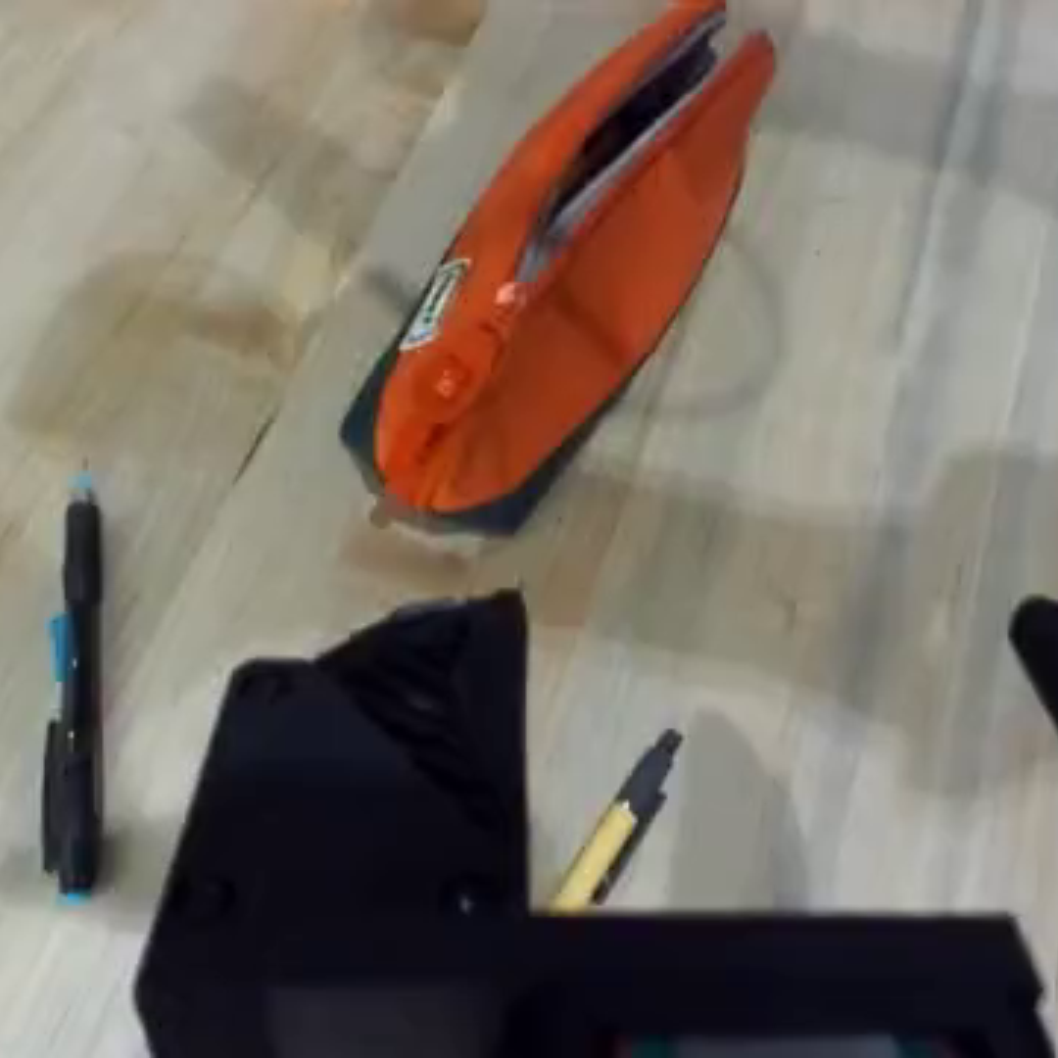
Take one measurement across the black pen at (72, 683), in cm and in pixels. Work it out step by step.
Physical size ≈ 13.7 cm
Endpoints: (72, 486), (72, 897)
Apparent size = 897 - 486 = 411 px
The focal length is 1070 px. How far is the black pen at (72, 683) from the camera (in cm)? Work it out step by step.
Distance = focal length * physical size / apparent size = 1070 * 13.7 / 411 = 35.7 cm
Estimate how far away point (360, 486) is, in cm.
39.6
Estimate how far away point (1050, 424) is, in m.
0.47
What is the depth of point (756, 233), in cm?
47.4
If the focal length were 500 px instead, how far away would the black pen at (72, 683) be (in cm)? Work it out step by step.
Distance = focal length * physical size / apparent size = 500 * 13.7 / 411 = 16.7 cm
